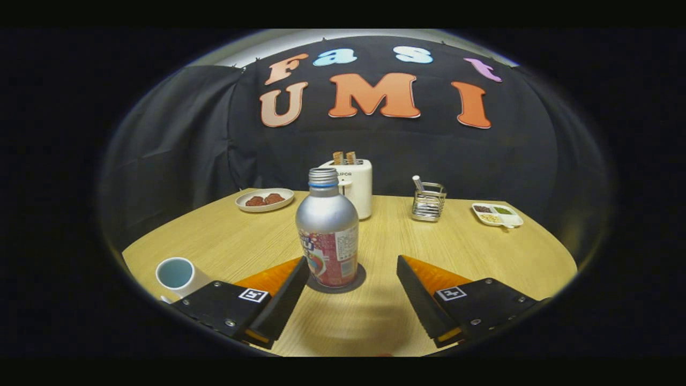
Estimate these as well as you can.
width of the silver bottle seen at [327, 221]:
6.5 cm
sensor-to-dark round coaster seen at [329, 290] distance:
20.7 cm
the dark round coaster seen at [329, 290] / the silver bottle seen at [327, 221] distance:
13.1 cm
